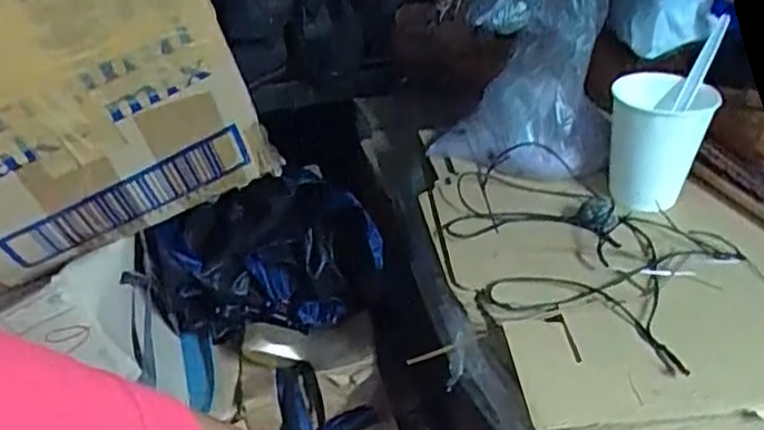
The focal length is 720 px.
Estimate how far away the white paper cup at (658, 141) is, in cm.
52.6
